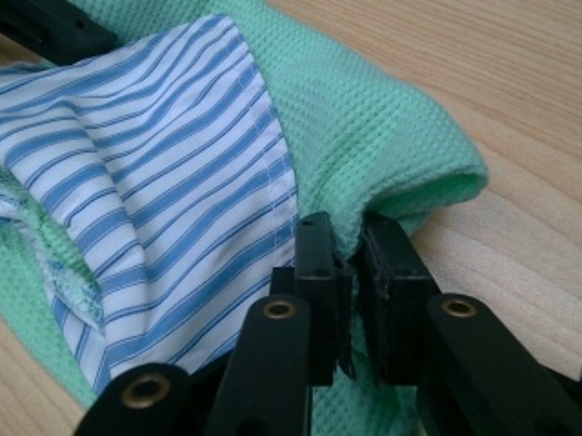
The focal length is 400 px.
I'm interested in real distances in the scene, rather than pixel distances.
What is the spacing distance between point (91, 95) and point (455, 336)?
119mm

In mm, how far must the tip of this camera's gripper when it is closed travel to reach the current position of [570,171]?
76

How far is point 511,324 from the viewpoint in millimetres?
103

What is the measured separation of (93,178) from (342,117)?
0.06 meters

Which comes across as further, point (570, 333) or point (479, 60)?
point (479, 60)

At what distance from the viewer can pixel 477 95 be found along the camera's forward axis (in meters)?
0.13

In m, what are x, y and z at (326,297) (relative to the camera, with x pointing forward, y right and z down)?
(0.075, 0.007, 0.015)

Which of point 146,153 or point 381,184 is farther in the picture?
point 146,153

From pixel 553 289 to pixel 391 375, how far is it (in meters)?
0.06

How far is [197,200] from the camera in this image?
0.10 m

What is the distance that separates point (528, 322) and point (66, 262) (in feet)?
0.38

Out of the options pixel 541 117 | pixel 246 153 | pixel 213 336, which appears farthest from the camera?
pixel 541 117

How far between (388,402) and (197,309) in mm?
46

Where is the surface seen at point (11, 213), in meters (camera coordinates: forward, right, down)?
(0.097, -0.067, -0.001)

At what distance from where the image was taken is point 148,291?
0.279 ft

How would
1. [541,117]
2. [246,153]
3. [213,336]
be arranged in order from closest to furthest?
[213,336] → [246,153] → [541,117]

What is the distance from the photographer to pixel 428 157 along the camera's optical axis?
0.09m

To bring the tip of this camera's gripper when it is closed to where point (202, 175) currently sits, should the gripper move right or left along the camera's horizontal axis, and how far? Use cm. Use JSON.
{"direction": "left", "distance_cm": 3.7}

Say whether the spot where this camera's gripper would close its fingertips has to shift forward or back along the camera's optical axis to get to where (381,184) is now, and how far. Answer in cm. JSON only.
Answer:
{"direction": "back", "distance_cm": 2.4}

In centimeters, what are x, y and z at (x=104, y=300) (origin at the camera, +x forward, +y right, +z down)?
(8.4, -3.9, 1.7)

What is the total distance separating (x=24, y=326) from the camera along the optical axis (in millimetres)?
108

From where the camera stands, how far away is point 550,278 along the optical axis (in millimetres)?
106

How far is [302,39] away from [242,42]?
20 millimetres

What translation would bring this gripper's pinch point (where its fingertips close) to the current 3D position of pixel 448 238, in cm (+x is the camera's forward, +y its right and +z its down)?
(0.2, 3.2, -0.2)

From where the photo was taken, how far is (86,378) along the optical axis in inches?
3.43

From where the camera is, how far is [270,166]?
0.10m
